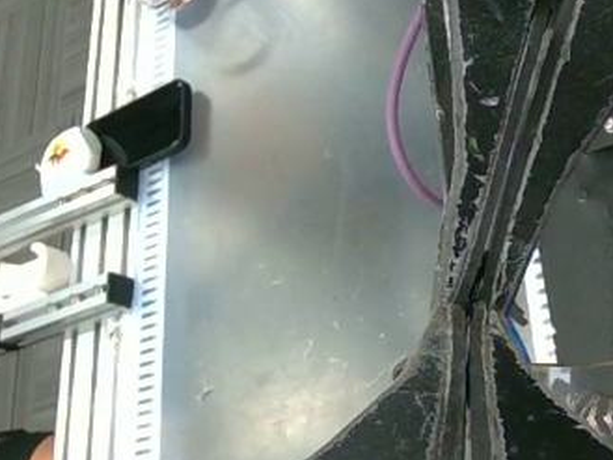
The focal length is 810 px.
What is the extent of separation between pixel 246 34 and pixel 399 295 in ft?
1.098

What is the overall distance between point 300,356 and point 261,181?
0.169m

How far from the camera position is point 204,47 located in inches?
32.82

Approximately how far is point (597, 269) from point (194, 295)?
36.3 cm

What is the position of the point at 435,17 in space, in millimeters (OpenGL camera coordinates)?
(28, 47, -174)

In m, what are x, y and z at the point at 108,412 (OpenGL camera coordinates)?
(-0.165, -0.159, -0.747)

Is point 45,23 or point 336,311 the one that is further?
point 45,23

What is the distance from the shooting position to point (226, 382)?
67.8 cm

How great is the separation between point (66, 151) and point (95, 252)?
4.18 inches

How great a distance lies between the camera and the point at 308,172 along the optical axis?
0.696 metres

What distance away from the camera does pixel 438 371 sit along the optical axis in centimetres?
10.8

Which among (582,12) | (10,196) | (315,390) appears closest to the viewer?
(582,12)

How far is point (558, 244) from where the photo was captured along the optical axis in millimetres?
532

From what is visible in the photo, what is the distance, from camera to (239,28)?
811mm

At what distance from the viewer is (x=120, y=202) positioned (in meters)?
0.809

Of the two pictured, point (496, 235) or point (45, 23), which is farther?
point (45, 23)

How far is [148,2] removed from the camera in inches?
34.39

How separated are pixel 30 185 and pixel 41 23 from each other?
22.45 inches

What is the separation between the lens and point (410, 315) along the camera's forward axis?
589mm

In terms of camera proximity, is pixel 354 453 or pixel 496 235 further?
pixel 496 235

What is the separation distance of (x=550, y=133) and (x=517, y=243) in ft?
0.071

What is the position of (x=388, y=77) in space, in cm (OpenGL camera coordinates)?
(7.0, 12.8, -67.5)

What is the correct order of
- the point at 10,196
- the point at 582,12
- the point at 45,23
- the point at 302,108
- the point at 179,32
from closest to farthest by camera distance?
the point at 582,12 < the point at 302,108 < the point at 179,32 < the point at 10,196 < the point at 45,23
